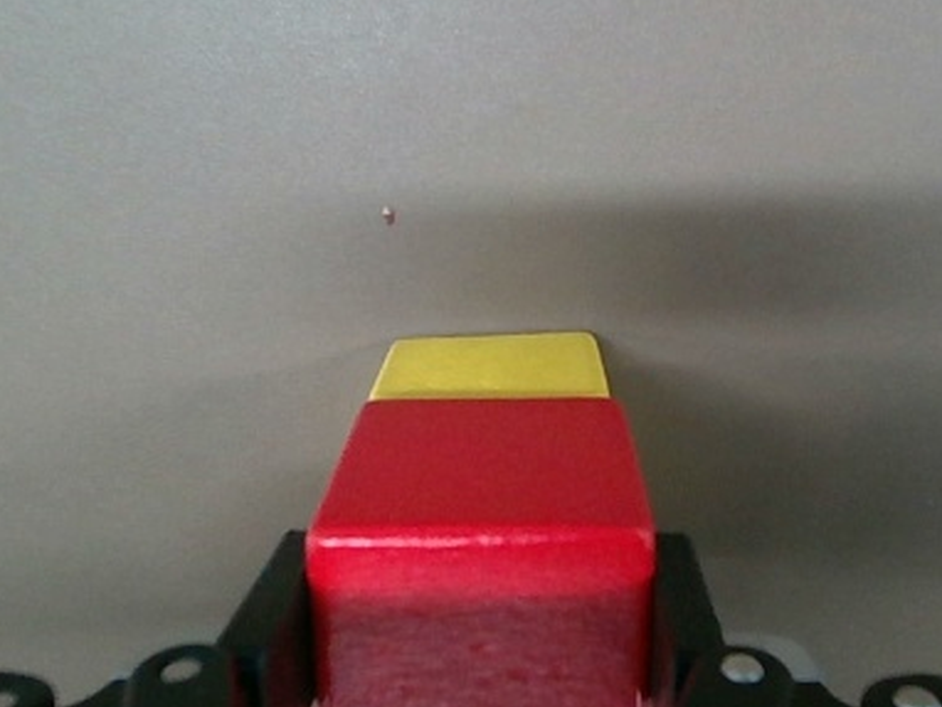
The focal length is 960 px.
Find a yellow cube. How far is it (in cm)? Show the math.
Position in the image: (487, 365)
Opposite edges: (380, 369), (602, 365)
Size in pixels = √((602 − 380)² + (369 − 365)²) = 222 px
Actual size ≈ 4.8 cm
Depth = focal length × actual size ÷ size in pixels = 960 × 4.8 ÷ 222 = 20.8 cm
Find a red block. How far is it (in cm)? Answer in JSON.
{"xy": [479, 538], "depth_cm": 13.7}
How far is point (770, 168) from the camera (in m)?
0.231
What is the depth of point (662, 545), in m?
0.150
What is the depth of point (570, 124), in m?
0.228
